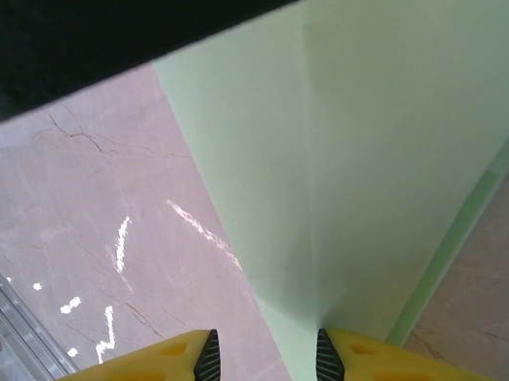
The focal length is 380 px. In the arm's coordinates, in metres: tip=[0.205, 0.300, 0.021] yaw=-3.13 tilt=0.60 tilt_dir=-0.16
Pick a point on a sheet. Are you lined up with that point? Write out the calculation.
Sheet: at (393, 136)
Going straight down, the gripper lands at: (296, 319)
Error right in the picture ≈ 0.021 m
Error up in the picture ≈ 0.052 m
Picture right, in the arm's axes = (cos(yaw), sin(yaw)) = (cos(-3.13), sin(-3.13)) = (-1.000, -0.012)
Picture up, in the arm's axes = (-sin(yaw), cos(yaw)) = (0.012, -1.000)
Move = error right × picture right + error up × picture up = 0.021 × (-1.000, -0.012) + 0.052 × (0.012, -1.000) = (-0.020, -0.052) m
Target = tip + move = (0.205, 0.300) + (-0.020, -0.052) = (0.185, 0.248) m
Distance to move = √((-0.020)² + (-0.052)²) = 0.056 m
Lined up (within 0.02 m)? 0.056 ≥ 0.02, so no
